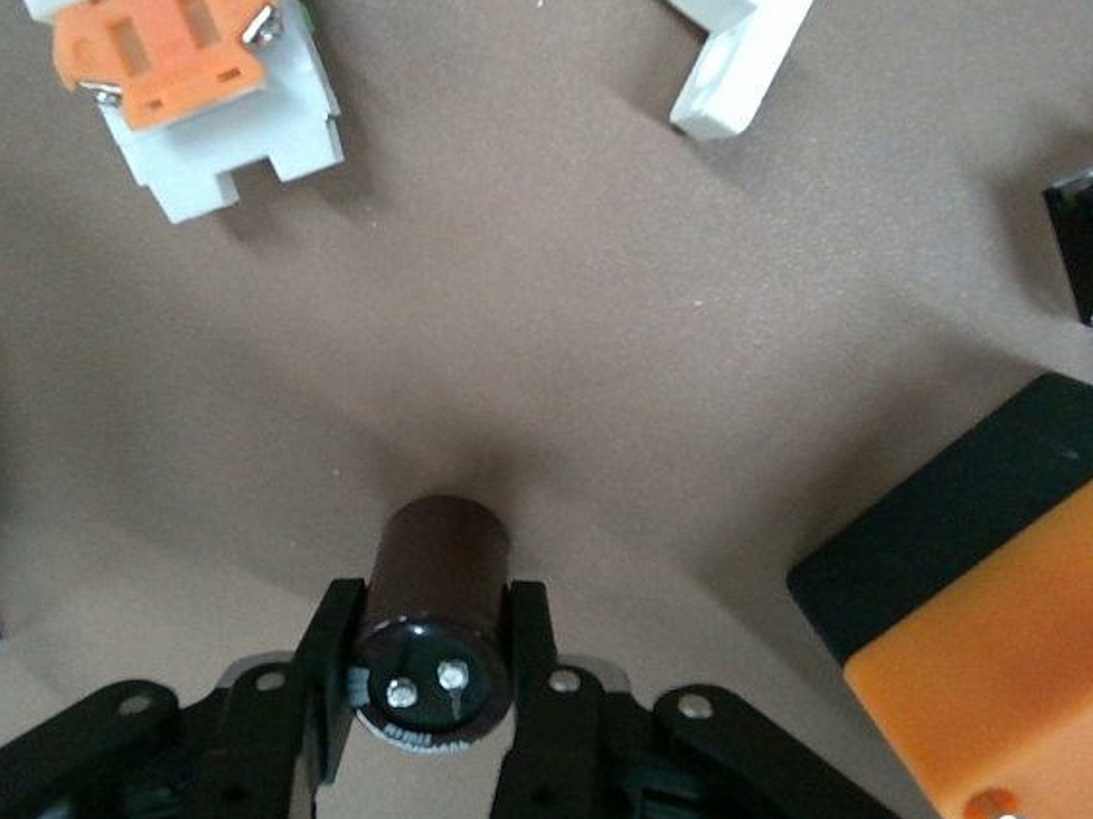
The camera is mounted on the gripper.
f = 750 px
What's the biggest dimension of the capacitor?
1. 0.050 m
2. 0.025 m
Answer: 1.
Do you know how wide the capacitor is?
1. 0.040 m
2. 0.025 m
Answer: 2.
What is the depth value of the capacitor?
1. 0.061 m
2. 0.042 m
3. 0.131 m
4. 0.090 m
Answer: 3.
